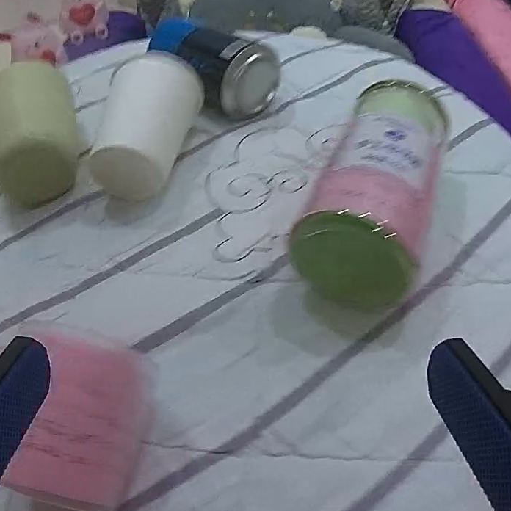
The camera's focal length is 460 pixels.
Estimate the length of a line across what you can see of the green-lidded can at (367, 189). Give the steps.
Actual size ≈ 5.7 cm
Edges: (318, 176), (431, 207)
Size in the image = √((431 − 318)² + (207 − 176)²) = 117 px
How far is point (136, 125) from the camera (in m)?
0.278
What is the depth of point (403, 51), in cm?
79.4
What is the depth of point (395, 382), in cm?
19.0
